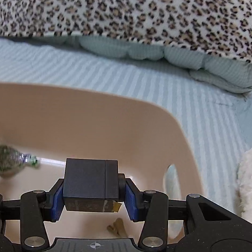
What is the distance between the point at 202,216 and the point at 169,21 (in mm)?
575

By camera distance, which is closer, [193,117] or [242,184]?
[242,184]

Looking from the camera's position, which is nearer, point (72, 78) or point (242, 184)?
point (242, 184)

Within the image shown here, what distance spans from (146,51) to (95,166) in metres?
0.591

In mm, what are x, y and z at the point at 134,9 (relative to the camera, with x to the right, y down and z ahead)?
(35, -340, 519)

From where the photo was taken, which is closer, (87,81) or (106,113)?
(106,113)

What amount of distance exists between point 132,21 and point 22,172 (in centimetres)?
50.4

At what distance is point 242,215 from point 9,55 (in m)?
0.702

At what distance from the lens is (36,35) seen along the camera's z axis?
59.5 cm

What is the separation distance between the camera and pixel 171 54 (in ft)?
2.066

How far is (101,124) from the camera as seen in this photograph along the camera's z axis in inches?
9.53

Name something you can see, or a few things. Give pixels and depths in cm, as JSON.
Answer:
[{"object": "plain black box", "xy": [91, 180], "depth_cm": 11.8}, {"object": "leopard-print blanket", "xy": [109, 0], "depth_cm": 51.3}, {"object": "green glittery bottle", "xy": [5, 161], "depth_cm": 23.2}, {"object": "basin", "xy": [69, 110], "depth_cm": 23.3}]

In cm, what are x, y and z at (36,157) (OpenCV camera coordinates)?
(-12.6, 4.3, 25.8)

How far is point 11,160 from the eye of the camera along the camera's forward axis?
240 millimetres

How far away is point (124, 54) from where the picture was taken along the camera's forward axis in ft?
2.137

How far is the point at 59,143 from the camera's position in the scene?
259mm

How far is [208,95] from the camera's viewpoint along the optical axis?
1.837 ft

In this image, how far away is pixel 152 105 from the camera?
8.89 inches
